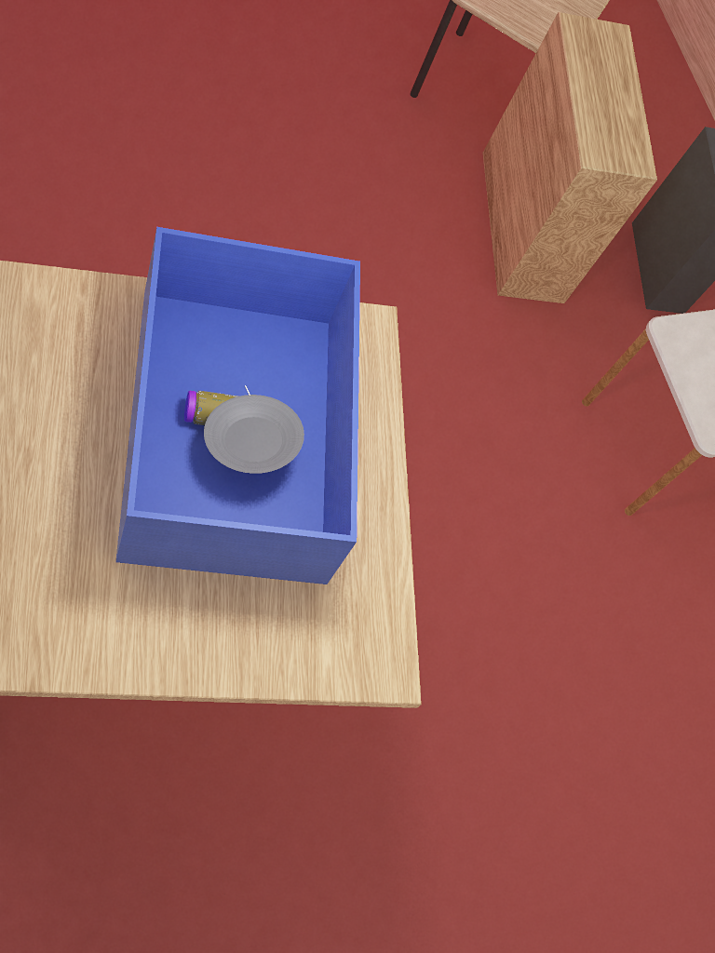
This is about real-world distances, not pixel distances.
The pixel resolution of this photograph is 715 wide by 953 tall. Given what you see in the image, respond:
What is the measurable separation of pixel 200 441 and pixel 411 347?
57.54 inches

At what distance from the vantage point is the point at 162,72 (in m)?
3.898

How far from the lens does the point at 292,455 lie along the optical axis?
7.413ft

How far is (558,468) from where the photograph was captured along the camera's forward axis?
3647mm

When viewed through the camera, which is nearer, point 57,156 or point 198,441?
point 198,441

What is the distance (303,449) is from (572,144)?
149.7 centimetres

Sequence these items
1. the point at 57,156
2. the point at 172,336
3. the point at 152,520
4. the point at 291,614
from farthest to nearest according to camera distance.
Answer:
the point at 57,156
the point at 172,336
the point at 291,614
the point at 152,520

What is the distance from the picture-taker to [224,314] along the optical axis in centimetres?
248.9

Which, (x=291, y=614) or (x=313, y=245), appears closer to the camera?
(x=291, y=614)

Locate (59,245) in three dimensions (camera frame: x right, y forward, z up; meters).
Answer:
(-0.876, 3.519, 0.679)

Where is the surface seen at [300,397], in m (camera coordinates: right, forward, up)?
(-0.117, 2.452, 0.161)

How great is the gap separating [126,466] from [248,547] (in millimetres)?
320

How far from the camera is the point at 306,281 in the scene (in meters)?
2.410

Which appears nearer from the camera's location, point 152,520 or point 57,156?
point 152,520

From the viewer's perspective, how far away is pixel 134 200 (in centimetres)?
365.6

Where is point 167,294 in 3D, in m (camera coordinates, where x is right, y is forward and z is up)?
(-0.390, 2.457, 0.373)

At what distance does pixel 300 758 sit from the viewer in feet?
10.048

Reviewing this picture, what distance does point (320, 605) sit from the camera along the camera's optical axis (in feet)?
7.461

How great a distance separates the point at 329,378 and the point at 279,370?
0.103 m

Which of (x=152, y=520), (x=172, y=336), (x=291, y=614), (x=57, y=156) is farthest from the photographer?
(x=57, y=156)

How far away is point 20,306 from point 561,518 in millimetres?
1812

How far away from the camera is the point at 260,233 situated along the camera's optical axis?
3728mm

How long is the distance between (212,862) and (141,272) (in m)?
1.698
